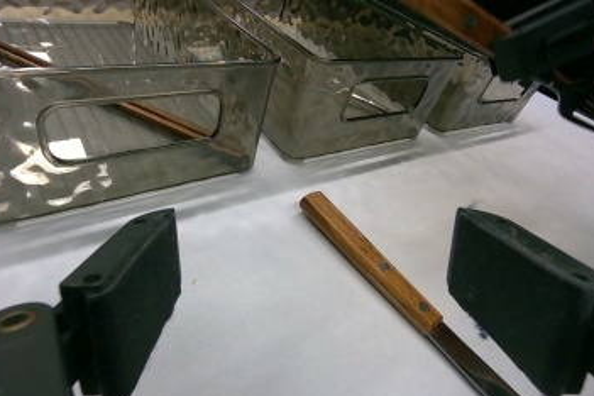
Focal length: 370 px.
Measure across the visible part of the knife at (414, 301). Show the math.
Real span ≈ 1.4 cm
Edge pixels: (402, 313), (421, 295)
Apparent span = √((421 - 402)² + (313 - 295)²) = 26 px
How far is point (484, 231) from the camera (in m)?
0.086
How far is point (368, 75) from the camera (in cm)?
23.8
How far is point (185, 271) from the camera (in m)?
0.175
